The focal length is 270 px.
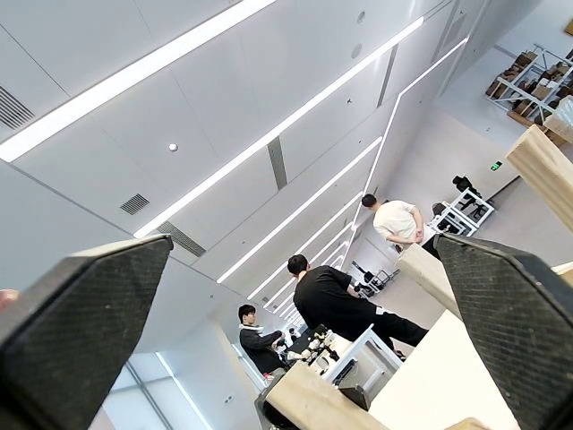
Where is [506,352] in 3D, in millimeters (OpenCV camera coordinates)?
(50, 30, 66)

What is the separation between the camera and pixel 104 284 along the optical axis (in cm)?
6.3

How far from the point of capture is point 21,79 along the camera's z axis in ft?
4.19

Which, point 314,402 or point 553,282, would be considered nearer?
point 553,282

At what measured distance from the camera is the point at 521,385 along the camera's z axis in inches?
2.40

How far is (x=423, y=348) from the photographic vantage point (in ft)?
2.41

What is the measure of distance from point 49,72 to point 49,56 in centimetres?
7.3

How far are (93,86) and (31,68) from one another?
0.26 m

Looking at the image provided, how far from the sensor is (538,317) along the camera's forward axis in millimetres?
56

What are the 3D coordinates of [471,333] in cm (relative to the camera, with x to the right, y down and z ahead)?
(5.1, 3.1, 8.0)

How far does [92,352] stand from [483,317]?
0.314ft

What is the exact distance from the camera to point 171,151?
203.4cm

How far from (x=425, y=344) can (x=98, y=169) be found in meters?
2.09

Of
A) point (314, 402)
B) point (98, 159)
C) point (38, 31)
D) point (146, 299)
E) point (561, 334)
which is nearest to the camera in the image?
point (561, 334)

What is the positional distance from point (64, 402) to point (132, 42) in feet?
6.24

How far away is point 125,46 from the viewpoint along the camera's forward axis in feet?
4.68

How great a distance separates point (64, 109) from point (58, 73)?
0.20 metres

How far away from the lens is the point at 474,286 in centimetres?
7.6

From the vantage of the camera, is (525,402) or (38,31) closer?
(525,402)

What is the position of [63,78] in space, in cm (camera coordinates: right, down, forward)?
(-118.2, -75.5, 136.1)

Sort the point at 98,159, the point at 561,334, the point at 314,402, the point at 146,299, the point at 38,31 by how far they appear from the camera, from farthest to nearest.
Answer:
1. the point at 98,159
2. the point at 38,31
3. the point at 314,402
4. the point at 146,299
5. the point at 561,334

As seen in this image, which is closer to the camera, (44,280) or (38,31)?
(44,280)

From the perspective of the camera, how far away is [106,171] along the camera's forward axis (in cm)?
183.6
